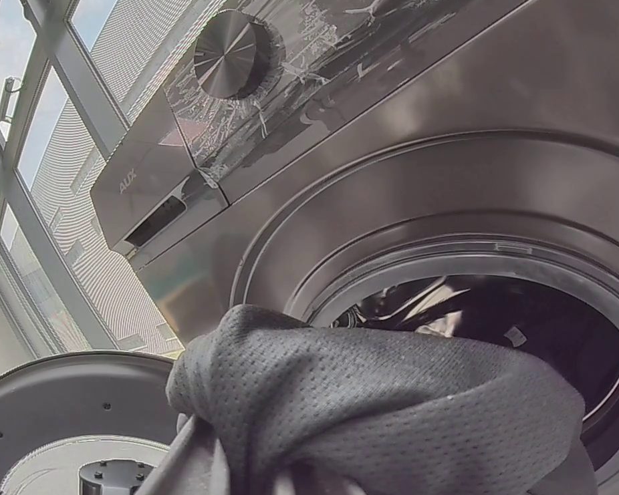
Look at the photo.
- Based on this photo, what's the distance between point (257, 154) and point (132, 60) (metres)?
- 1.334 meters.
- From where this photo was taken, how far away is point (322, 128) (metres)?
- 0.206 meters.
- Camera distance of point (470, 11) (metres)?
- 0.143 meters.
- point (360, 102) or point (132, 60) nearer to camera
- Point (360, 102).
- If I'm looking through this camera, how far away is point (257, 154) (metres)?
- 0.232 meters.
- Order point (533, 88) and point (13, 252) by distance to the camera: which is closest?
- Point (533, 88).
